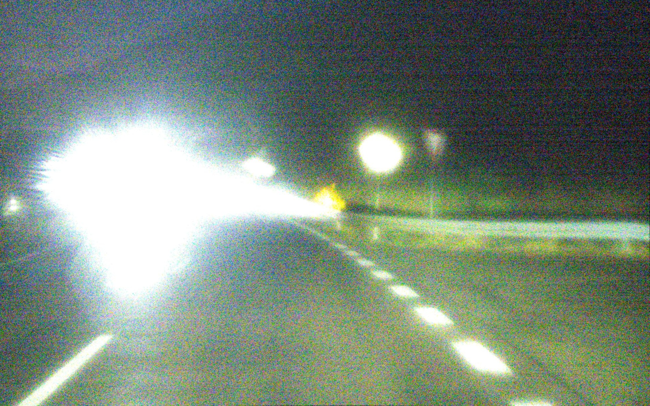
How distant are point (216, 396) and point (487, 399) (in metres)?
1.95

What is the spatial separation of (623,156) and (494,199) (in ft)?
27.4

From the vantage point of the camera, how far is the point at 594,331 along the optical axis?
1240cm

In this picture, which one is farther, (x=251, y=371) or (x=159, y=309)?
(x=159, y=309)

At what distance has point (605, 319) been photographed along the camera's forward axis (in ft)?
43.1

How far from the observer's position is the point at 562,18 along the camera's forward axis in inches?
1306

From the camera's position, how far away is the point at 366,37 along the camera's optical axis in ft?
120

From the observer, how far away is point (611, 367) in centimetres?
956

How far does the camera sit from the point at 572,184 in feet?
114

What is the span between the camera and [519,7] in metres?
34.4

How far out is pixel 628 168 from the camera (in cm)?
3432

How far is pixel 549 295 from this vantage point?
15.8m

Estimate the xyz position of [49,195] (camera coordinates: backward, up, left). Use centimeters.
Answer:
(-2975, 10, 700)

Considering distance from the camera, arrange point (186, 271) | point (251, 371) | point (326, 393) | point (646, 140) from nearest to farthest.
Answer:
point (326, 393), point (251, 371), point (186, 271), point (646, 140)

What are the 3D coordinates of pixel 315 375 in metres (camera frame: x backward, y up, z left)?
(-9.25, -1.40, 0.06)

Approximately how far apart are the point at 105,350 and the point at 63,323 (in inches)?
85.1

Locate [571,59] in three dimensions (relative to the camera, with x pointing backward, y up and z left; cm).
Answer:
(-3231, 385, -694)

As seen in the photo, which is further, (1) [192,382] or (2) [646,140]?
(2) [646,140]

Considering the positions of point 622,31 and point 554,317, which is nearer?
point 554,317

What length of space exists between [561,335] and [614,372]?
2.51 m

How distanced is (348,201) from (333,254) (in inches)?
68.6

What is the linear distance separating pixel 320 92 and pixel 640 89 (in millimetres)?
10576

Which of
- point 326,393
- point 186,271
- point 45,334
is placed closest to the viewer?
point 326,393
